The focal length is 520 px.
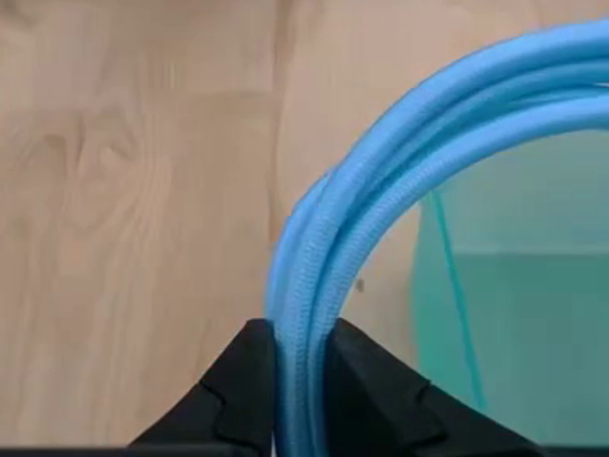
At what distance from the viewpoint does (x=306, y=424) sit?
8.9 cm

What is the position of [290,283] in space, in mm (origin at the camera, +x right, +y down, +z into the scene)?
(-3, 10, 93)

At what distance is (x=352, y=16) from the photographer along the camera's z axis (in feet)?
0.92

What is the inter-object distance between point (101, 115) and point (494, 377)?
0.21 meters

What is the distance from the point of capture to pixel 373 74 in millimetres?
261

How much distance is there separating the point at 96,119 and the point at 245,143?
0.08m

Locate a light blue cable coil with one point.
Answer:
[400,168]

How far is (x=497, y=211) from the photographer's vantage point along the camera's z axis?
22.0 cm

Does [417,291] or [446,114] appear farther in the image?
[417,291]

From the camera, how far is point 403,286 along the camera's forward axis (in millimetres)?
209

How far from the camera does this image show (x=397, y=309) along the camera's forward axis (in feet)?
0.67

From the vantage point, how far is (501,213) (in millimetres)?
220

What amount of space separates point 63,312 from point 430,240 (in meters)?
0.15

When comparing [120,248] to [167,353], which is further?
[120,248]

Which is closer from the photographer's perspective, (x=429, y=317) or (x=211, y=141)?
(x=429, y=317)

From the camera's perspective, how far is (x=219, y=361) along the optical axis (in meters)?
0.08

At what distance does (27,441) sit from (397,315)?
0.479ft

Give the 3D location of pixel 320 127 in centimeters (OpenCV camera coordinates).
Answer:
(0.6, -4.7, 24.6)
